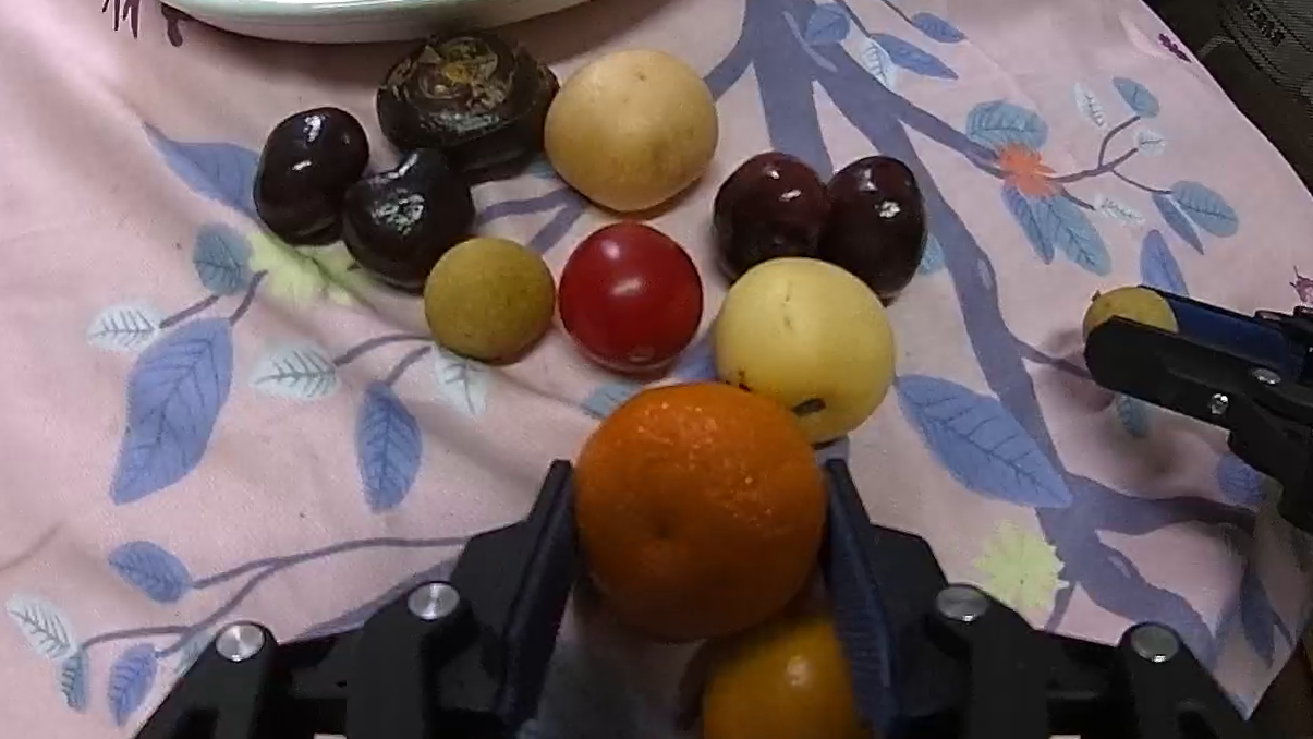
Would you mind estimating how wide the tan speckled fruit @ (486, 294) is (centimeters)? Roughly 2.7 centimeters.
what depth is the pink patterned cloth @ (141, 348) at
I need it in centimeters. About 12.2 centimeters.
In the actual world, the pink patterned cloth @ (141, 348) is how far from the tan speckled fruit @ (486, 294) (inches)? approx 3.7 inches
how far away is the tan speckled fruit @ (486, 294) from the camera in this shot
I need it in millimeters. 131 millimeters from the camera.
